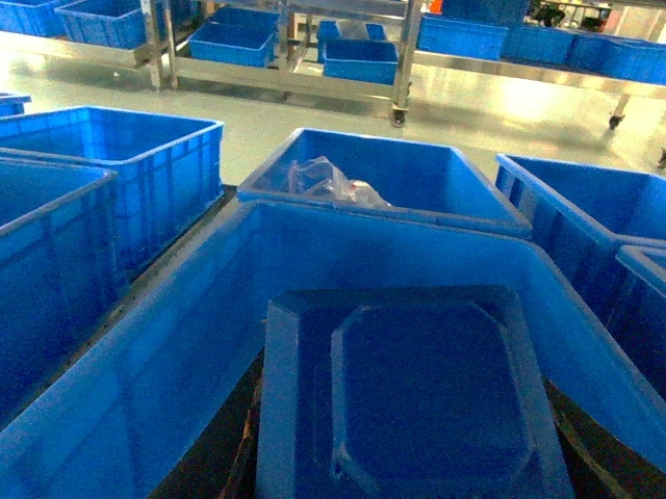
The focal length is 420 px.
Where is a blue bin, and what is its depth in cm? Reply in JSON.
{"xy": [440, 189], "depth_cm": 88.9}
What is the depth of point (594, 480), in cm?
6.1
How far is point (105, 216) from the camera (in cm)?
48.7
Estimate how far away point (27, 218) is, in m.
0.364
